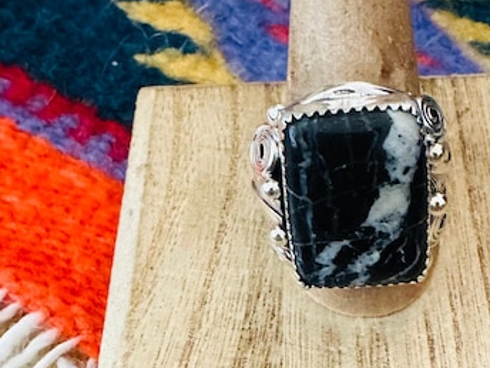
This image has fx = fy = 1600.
What's the camera's distance to the ring at <353, 184>? Report lengths in cm. No need to be exact. Leave out the unit. -> 21
How far away does point <251, 7> sit from the point where this was shot? Report lengths in cm. No need to be exact. Leave out the unit. -> 31
Tell me how far into the scene point <50, 176> sits, measured from the camera. Report lengths in cm. No need to be exact. Leave out the unit. -> 28
Tell me the distance between the camera and point <110, 50>. Report lengths in cm. No need to be exact. Leave out the unit. -> 30
the depth at point <489, 4>? Report lengths in cm. No need to be exact. Leave out the unit. -> 32
